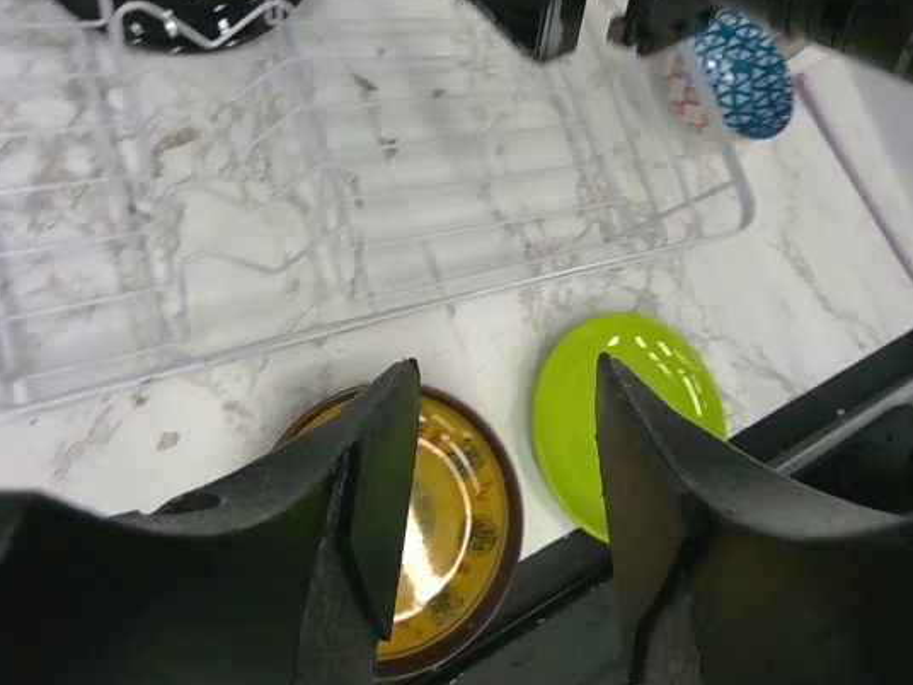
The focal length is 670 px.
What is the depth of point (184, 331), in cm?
35.0
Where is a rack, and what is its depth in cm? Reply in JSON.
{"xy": [172, 213], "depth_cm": 36.3}
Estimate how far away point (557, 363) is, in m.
0.424
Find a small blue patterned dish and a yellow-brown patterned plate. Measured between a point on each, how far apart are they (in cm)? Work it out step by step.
Small blue patterned dish: pixel (745, 65), depth ≈ 55.7 cm
Yellow-brown patterned plate: pixel (464, 525), depth ≈ 38.1 cm
Offset across the image ≈ 39.2 cm
Depth offset = 55.7 - 38.1 = 17.6 cm
Distance = √(offset across the image² + depth offset²) = √(39.2² + 17.6²) = 43.0 cm
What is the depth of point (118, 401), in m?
0.329
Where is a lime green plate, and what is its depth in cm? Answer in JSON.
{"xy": [658, 355], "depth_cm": 46.0}
